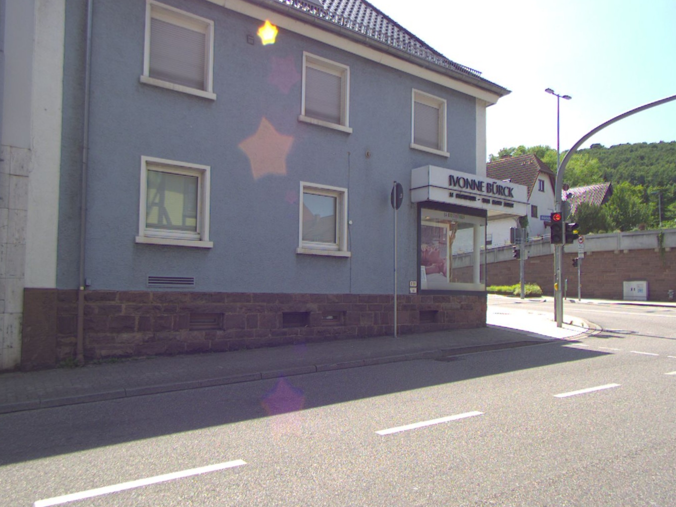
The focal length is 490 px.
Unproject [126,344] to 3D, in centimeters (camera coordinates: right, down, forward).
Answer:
(-360, 149, 804)

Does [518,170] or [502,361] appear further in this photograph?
[518,170]

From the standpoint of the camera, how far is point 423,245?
13.5 metres

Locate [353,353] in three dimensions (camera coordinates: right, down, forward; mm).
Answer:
(272, 1736, 8935)

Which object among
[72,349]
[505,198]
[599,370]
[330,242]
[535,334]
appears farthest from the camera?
[505,198]

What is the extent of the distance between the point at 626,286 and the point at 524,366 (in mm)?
33915

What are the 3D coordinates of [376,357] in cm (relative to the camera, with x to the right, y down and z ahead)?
(66, 178, 883)

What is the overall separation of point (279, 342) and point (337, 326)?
1541mm

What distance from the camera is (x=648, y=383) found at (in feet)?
23.5

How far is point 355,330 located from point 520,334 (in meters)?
4.01

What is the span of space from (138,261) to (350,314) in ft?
16.0

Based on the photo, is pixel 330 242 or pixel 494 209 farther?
pixel 494 209

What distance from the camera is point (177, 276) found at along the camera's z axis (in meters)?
8.68

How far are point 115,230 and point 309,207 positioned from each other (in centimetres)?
428

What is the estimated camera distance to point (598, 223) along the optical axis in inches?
1877

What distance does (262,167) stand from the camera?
9899 mm

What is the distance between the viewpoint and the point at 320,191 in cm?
1100

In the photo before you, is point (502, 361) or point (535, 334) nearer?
point (502, 361)

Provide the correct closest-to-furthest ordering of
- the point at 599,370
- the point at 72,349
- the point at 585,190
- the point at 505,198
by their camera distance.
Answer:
1. the point at 72,349
2. the point at 599,370
3. the point at 505,198
4. the point at 585,190

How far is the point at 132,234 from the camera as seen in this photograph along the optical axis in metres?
8.16

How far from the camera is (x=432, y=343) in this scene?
10.1 metres

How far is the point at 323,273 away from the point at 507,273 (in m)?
37.4

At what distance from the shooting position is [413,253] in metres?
12.5
